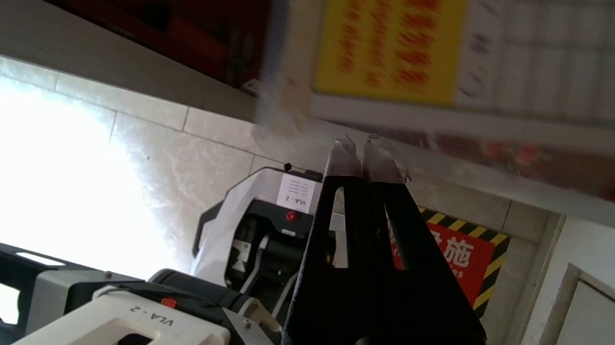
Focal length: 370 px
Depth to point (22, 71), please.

167.1 cm

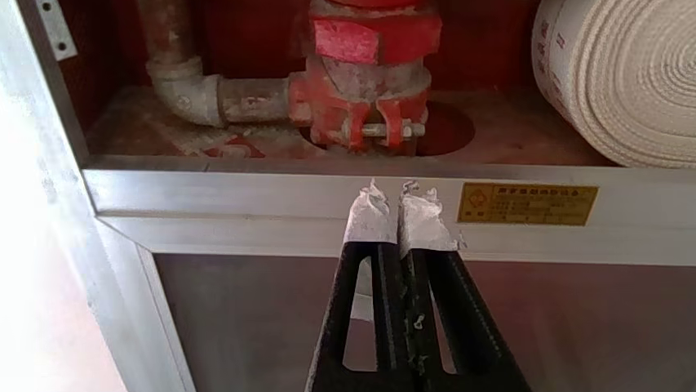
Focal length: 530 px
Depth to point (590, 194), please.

35.6 cm

